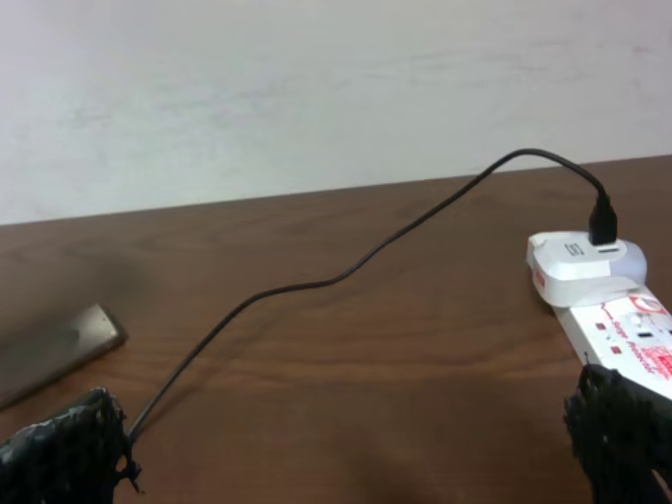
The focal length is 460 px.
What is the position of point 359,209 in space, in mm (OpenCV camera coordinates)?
(29, -53, 563)

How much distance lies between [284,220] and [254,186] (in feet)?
0.322

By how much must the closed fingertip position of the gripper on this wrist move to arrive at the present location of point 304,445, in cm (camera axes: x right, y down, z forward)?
(-1.8, 8.8, 19.2)

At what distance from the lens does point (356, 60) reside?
0.541 m

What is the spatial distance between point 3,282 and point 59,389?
262 mm

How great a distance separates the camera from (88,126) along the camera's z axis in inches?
23.93

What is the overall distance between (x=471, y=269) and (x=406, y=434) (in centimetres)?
18.7

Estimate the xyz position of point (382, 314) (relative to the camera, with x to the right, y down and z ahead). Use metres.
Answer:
(0.040, 0.053, 0.386)

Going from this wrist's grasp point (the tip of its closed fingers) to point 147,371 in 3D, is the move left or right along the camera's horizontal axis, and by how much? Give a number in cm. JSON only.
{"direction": "left", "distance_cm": 15.2}

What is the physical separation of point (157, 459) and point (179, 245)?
1.005ft

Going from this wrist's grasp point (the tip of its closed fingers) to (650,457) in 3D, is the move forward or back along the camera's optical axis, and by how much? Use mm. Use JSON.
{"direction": "back", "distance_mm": 26}

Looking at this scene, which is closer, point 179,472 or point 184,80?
point 179,472

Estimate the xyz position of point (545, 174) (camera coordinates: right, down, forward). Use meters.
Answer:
(0.262, -0.097, 0.569)

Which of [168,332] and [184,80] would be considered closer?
[168,332]

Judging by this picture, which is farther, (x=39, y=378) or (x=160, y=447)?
(x=39, y=378)

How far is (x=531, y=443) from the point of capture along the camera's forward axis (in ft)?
0.869

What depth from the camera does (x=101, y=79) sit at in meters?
0.574

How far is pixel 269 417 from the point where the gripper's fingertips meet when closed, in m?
0.234

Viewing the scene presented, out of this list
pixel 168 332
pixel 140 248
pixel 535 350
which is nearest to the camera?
pixel 535 350

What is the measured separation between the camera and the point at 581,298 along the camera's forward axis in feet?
1.035

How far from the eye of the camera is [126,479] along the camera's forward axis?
0.283 m

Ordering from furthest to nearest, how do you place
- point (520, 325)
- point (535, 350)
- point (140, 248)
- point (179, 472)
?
point (140, 248) → point (520, 325) → point (535, 350) → point (179, 472)

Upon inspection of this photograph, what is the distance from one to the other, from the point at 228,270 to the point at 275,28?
11.38 inches

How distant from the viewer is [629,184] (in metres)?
0.514

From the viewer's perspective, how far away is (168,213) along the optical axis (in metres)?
0.647

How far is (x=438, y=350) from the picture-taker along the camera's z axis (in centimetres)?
34.0

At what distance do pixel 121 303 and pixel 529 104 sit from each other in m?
0.520
